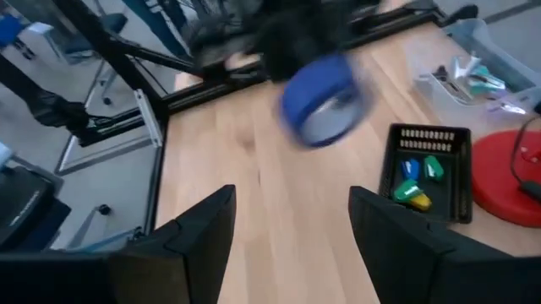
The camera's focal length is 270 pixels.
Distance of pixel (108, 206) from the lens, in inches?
69.3 in
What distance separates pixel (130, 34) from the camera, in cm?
268.9 cm
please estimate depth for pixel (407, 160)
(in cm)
46.2 cm
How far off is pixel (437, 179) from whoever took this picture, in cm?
42.2 cm
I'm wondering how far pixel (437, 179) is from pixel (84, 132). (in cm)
86.7 cm
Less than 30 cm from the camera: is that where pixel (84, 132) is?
no
